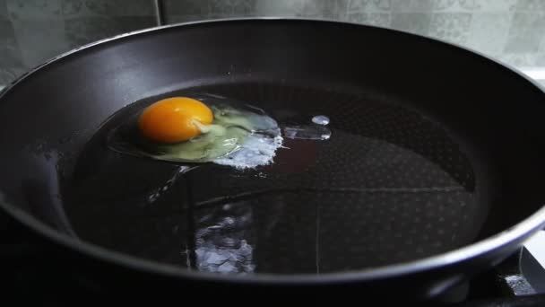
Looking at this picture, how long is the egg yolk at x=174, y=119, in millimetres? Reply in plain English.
It's 40mm long.

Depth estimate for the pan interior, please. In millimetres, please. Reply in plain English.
324mm.

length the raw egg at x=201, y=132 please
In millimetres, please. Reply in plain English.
Maybe 90mm.

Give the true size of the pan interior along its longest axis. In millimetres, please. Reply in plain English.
Roughly 204mm at its longest.

